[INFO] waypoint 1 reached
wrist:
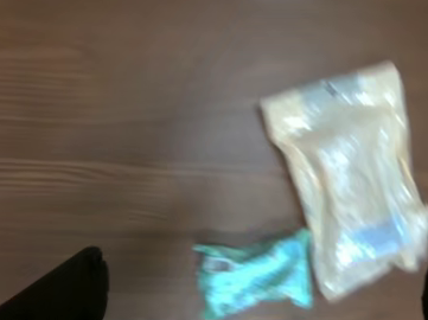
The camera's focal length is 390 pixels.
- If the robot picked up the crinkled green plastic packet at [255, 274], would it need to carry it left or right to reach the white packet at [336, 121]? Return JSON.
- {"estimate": "right"}
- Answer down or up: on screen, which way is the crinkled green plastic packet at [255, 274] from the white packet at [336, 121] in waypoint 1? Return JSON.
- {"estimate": "down"}
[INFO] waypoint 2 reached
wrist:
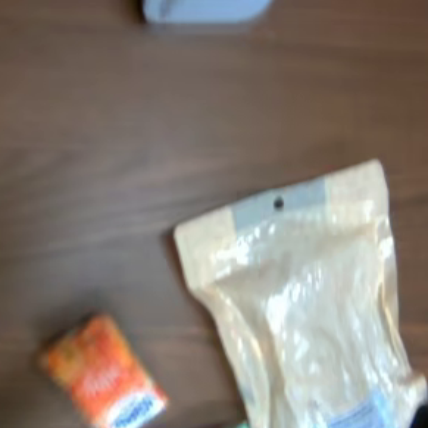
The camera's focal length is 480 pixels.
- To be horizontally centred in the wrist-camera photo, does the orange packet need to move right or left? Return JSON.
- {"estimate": "right"}
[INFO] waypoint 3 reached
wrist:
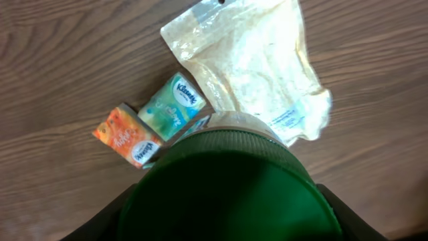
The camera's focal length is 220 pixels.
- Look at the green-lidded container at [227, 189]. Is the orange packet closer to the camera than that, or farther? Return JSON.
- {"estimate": "farther"}
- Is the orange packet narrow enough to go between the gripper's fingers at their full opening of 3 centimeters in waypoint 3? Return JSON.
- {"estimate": false}
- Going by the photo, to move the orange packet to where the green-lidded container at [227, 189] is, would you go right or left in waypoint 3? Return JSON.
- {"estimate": "right"}
